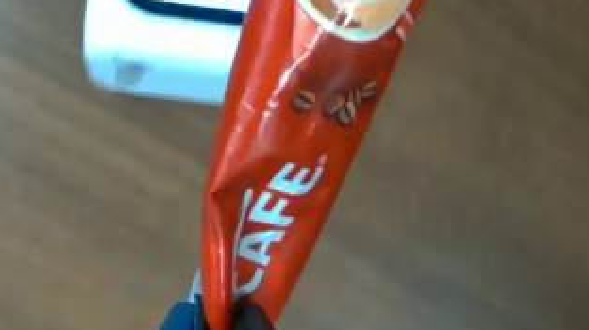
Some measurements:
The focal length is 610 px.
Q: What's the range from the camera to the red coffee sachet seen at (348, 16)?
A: That's 7.9 centimeters.
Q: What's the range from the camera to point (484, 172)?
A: That's 30.1 centimeters.
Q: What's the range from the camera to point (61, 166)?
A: That's 25.4 centimeters.
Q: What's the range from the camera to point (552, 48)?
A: That's 30.7 centimeters.
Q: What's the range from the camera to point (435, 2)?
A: That's 29.1 centimeters.
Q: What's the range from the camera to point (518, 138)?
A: That's 30.5 centimeters.
